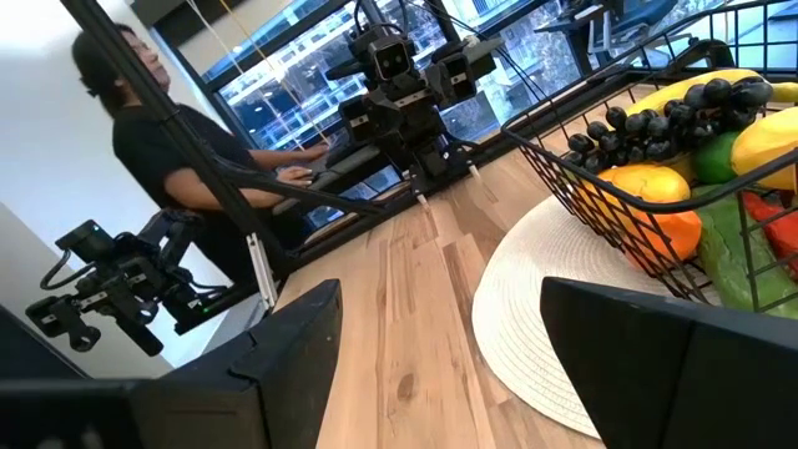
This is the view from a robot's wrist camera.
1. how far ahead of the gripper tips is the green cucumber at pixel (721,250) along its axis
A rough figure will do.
14 centimeters
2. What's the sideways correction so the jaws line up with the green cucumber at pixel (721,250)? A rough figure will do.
Right 19 centimeters
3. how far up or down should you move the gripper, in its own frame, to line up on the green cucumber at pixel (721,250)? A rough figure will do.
Down 5 centimeters
